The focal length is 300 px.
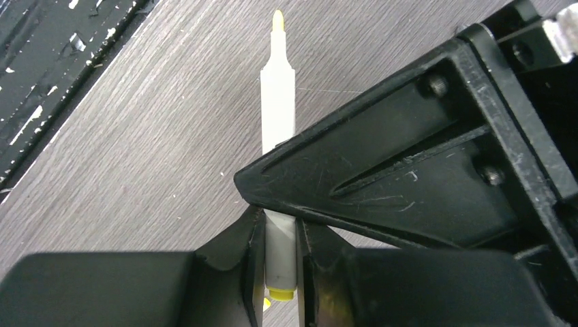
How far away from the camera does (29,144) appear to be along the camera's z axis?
237 millimetres

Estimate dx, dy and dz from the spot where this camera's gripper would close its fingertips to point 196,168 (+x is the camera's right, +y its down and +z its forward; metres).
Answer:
(-0.080, -0.017, 0.125)

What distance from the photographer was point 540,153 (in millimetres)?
77

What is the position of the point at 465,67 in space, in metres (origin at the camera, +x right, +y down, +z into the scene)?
(0.046, -0.026, 0.075)

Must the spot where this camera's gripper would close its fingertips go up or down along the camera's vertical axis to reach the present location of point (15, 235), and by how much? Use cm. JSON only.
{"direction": "down", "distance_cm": 4.2}

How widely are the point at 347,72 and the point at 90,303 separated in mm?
279

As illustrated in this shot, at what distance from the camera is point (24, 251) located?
0.864 ft

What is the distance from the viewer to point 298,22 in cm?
25.4

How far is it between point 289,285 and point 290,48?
208mm

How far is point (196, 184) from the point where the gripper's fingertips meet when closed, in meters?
0.15

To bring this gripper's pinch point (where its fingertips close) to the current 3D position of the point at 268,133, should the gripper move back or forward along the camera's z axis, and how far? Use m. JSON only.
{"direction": "back", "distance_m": 0.039}

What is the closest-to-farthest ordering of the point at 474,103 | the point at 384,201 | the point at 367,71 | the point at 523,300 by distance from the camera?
1. the point at 523,300
2. the point at 474,103
3. the point at 384,201
4. the point at 367,71

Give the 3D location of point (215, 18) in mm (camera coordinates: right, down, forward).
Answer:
(-57, -121, 238)

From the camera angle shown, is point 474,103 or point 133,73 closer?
point 474,103

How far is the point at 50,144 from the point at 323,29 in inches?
9.85

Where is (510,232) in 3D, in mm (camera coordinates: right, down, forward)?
(69, 20, 90)

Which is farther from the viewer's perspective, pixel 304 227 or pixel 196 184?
pixel 196 184

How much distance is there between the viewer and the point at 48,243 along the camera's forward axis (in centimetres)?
26.6

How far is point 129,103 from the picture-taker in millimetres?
244

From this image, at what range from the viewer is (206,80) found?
0.826ft

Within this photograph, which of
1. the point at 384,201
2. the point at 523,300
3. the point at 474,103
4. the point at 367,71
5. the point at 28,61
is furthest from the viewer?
the point at 367,71

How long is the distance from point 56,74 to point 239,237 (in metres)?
0.23

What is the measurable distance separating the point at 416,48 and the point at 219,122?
0.663ft

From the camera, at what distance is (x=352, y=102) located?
0.09 meters

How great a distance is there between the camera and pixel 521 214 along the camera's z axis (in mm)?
85

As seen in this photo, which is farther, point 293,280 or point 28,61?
point 28,61
